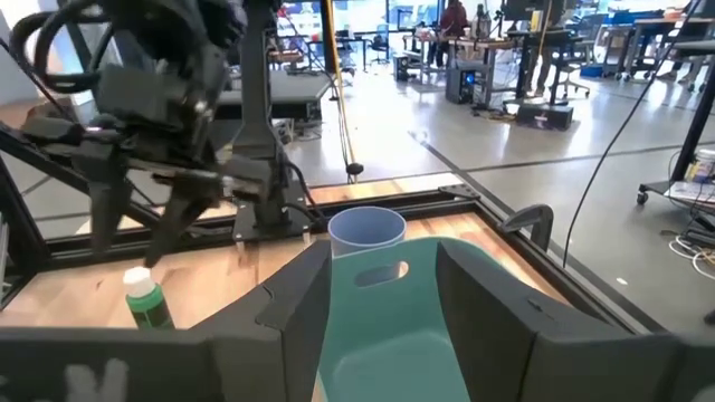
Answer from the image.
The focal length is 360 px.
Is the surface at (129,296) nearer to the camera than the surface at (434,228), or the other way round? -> the surface at (129,296)
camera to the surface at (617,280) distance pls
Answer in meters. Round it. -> approx. 1.7 m
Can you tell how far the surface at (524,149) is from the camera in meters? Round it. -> approx. 3.3 m
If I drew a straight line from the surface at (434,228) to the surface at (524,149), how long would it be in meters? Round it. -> approx. 3.1 m
